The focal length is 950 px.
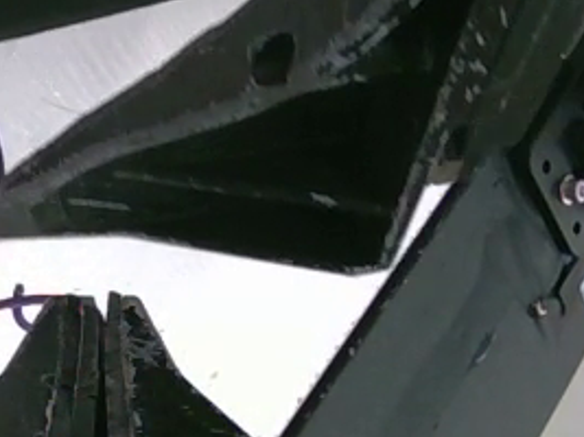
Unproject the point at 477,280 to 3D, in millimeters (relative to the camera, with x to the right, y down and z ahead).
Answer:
(77, 26, 427)

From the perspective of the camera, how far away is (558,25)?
137 millimetres

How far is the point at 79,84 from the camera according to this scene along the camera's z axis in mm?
278

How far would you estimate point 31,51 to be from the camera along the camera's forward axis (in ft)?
0.87

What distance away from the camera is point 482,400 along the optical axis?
0.44m

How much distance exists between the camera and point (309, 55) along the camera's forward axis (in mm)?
130

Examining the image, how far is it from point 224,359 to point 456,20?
0.727ft

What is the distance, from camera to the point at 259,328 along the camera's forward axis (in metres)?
0.34

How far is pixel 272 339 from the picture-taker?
346mm

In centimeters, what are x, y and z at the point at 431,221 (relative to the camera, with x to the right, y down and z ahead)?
(5.4, 0.1, 40.2)

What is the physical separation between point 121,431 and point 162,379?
15 millimetres

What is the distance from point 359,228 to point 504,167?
0.27 metres

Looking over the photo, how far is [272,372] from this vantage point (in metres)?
0.35

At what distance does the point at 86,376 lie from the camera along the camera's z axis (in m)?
0.10

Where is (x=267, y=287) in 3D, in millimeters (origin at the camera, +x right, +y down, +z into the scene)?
(-10, 24, 341)
